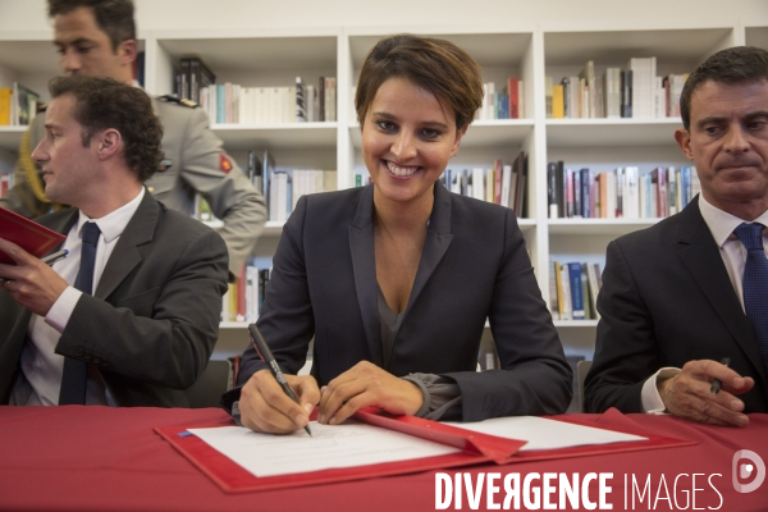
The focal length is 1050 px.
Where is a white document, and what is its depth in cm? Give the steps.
Position in the image: (318, 447)
Edge pixels: (190, 432), (458, 449)
Size in pixels = sqrt((458 - 190)**2 + (449 - 432)**2) = 269 px
Real size ~ 26.3 cm
Distance = focal length * real size / size in pixels = 1050 * 26.3 / 269 = 102.7 cm
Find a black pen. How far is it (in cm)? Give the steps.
Position in the image: (272, 364)
Edge pixels: (248, 325), (311, 434)
Size in pixels = sqrt((311 - 248)**2 + (434 - 325)**2) = 126 px
Real size ~ 14.2 cm
Distance = focal length * real size / size in pixels = 1050 * 14.2 / 126 = 118.3 cm
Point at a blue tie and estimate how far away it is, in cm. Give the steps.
Position in the image: (86, 287)
Edge pixels: (71, 403), (91, 223)
Size in pixels = sqrt((91 - 71)**2 + (403 - 223)**2) = 181 px
Real size ~ 26.1 cm
Distance = focal length * real size / size in pixels = 1050 * 26.1 / 181 = 151.4 cm
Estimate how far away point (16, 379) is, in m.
1.556
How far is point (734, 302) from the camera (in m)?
1.443
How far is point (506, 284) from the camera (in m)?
1.478
